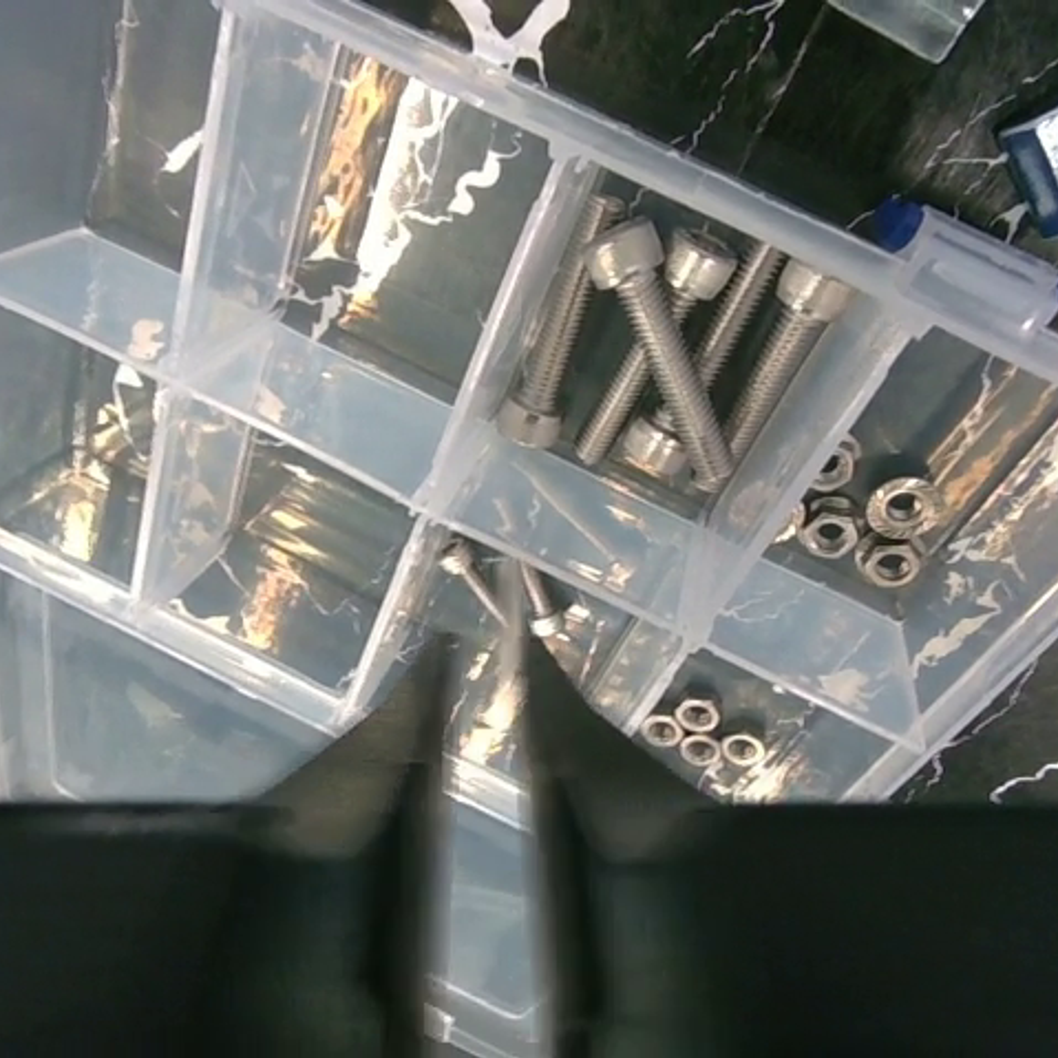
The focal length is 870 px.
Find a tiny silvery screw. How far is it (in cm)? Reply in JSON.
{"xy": [626, 255], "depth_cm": 14.2}
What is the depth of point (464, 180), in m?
0.160
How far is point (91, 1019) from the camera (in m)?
0.029
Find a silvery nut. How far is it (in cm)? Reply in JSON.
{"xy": [827, 535], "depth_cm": 17.4}
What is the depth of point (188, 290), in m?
0.144
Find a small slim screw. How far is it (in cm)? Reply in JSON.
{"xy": [811, 299], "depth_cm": 14.2}
